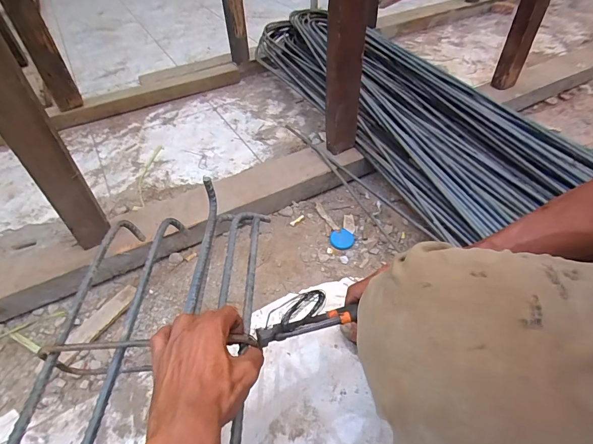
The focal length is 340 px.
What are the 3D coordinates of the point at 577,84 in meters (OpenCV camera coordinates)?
(0.956, -0.470, 1.173)

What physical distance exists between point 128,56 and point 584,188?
5.364ft

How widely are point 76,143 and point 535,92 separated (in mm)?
1431

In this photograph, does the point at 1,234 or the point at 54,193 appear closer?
the point at 54,193

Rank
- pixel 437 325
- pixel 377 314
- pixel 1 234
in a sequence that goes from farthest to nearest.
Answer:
1. pixel 1 234
2. pixel 377 314
3. pixel 437 325

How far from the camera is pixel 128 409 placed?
21.39 inches

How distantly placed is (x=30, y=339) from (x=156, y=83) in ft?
2.910

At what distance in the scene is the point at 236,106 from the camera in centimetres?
115.5

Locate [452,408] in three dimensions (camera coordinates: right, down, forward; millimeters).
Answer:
(66, 79, 145)

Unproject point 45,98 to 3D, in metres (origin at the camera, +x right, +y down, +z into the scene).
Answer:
(-0.792, -0.389, 1.087)

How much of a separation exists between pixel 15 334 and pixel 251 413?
47.6cm

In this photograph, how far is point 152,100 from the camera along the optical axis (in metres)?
1.162

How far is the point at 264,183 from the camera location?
2.630ft

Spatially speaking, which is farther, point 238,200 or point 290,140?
point 290,140

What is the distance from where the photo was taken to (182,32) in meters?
1.560

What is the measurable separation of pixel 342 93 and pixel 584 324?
27.63 inches

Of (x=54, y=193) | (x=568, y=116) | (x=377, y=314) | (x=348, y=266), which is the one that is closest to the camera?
(x=377, y=314)

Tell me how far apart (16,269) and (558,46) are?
2.058 m

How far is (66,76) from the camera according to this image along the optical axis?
99.2 centimetres

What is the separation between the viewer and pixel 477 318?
0.154 meters

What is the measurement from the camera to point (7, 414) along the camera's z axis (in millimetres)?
546

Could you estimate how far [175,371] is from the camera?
1.002 feet
